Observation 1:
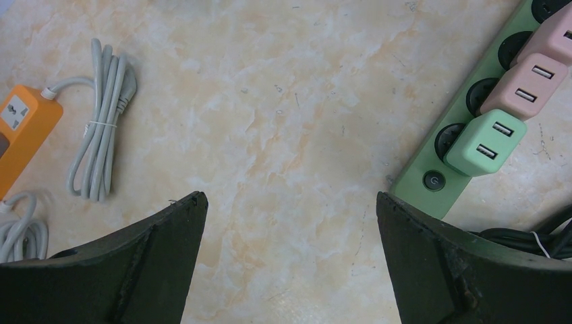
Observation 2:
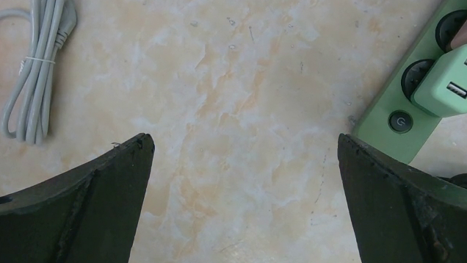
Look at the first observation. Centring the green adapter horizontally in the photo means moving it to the left.
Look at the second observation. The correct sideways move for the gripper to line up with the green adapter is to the right.
